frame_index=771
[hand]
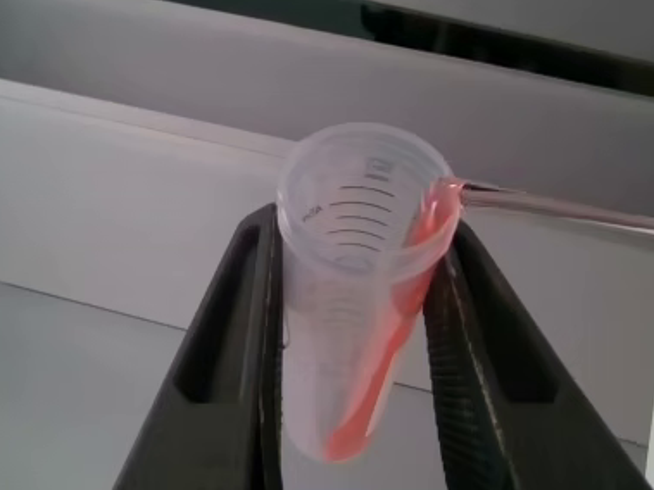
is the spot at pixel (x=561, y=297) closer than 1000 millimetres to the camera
Yep.
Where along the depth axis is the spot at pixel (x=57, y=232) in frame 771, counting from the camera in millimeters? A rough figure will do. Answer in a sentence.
It's roughly 963 millimetres from the lens.
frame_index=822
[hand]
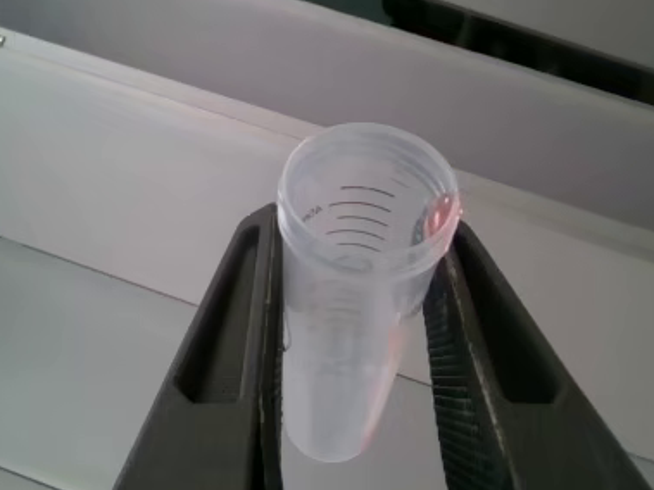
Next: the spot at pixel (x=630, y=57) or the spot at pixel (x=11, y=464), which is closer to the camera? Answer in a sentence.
It looks like the spot at pixel (x=11, y=464) is nearer.
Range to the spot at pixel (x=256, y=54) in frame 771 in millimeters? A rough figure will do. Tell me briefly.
Roughly 995 millimetres from the viewpoint.
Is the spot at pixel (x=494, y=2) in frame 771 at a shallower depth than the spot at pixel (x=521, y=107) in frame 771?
Nope.
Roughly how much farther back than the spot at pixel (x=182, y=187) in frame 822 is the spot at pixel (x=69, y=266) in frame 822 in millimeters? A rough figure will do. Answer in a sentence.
The gap is 163 millimetres.
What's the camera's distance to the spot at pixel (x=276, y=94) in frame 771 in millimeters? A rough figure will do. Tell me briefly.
Somewhere near 1024 millimetres.
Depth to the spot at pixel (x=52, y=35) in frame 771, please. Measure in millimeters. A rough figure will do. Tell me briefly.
Roughly 1022 millimetres from the viewpoint.
